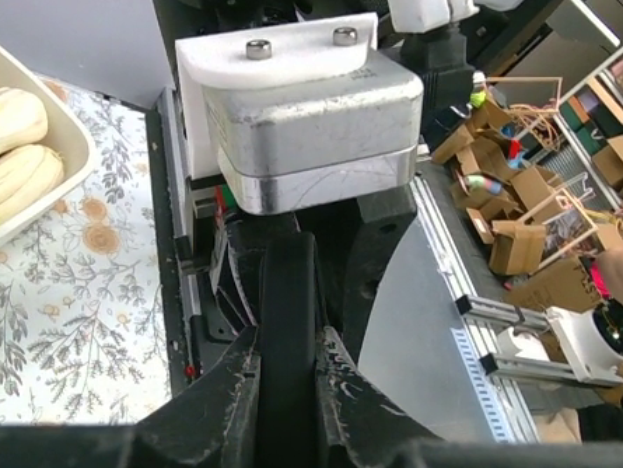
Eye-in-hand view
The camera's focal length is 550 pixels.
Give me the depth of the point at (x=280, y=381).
~11.3 centimetres
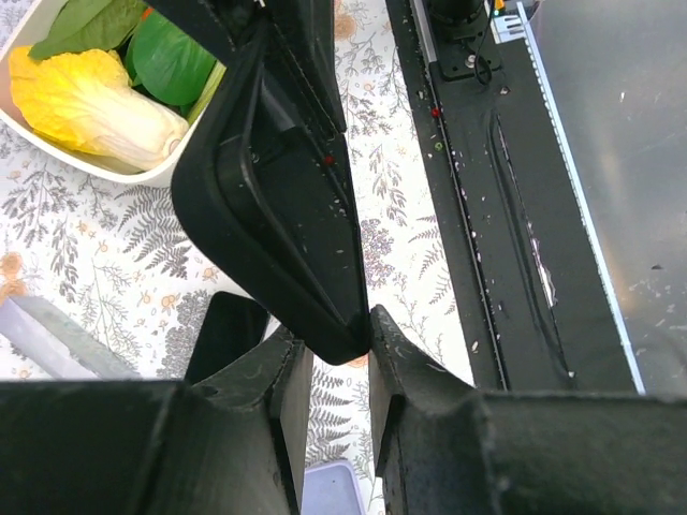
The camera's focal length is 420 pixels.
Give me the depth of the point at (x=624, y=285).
~43.6 centimetres
